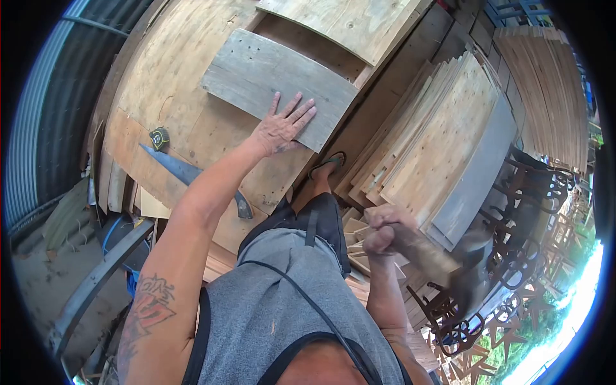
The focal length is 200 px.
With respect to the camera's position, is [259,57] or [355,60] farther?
[355,60]

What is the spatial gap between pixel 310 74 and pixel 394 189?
2.421 ft

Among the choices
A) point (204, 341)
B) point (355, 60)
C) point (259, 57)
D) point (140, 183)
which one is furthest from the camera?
point (140, 183)

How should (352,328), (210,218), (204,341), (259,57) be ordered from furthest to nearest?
(259,57)
(210,218)
(352,328)
(204,341)

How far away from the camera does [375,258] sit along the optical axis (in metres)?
0.339

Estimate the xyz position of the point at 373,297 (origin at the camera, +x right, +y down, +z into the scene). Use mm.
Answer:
(143, 219, 364)

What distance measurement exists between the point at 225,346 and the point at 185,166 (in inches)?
22.41

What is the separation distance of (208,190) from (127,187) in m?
1.646

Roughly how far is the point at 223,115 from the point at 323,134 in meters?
0.303

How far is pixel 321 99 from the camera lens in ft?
1.490

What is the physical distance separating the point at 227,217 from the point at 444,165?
3.705 feet

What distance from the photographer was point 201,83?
41.8 cm

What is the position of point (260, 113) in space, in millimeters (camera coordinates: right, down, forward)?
(-118, -207, 466)

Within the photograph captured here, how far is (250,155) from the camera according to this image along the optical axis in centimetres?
38.8

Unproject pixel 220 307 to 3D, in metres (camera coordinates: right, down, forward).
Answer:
(-0.106, 0.138, 0.196)

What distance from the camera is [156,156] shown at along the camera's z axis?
1.722ft

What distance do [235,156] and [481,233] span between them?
2.398 meters

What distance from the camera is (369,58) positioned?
421mm

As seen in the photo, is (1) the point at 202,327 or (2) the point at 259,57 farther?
(2) the point at 259,57

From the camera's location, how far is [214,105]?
50.2 cm

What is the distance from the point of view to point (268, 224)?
0.587 meters

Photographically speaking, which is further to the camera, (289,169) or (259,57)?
(289,169)

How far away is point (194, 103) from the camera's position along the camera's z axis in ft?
1.615
